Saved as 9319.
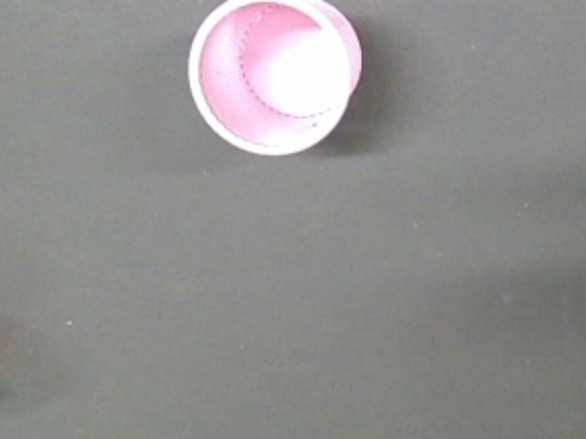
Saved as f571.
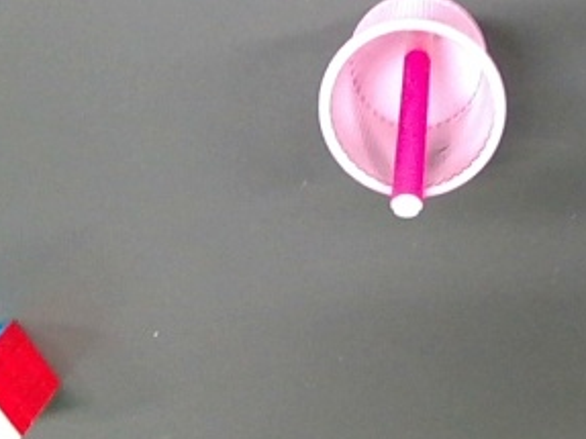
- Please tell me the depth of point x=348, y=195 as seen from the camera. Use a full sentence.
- The depth of point x=348, y=195 is 506 mm.
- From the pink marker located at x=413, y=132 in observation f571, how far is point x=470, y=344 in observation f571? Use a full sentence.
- As the crow flies, the pink marker located at x=413, y=132 in observation f571 to point x=470, y=344 in observation f571 is 205 mm.
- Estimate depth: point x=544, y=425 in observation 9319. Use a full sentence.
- Along the camera's viewing axis, point x=544, y=425 in observation 9319 is 579 mm out.
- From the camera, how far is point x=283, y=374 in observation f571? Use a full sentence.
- The camera sees point x=283, y=374 in observation f571 at a depth of 572 mm.
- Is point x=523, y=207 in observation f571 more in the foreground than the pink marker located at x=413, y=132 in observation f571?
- No.
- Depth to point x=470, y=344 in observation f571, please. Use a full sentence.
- Measured from the camera, point x=470, y=344 in observation f571 is 537 mm away.
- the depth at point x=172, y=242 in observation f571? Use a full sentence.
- From the look of it, point x=172, y=242 in observation f571 is 541 mm from the camera.
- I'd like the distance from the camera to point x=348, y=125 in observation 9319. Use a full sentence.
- The depth of point x=348, y=125 in observation 9319 is 543 mm.
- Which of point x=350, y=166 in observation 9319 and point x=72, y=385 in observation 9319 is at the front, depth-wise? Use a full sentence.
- Between point x=72, y=385 in observation 9319 and point x=350, y=166 in observation 9319, the nearer to the camera turns out to be point x=350, y=166 in observation 9319.
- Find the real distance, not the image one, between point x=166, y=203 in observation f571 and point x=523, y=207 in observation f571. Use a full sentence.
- Taking depth into account, point x=166, y=203 in observation f571 and point x=523, y=207 in observation f571 are 229 mm apart.
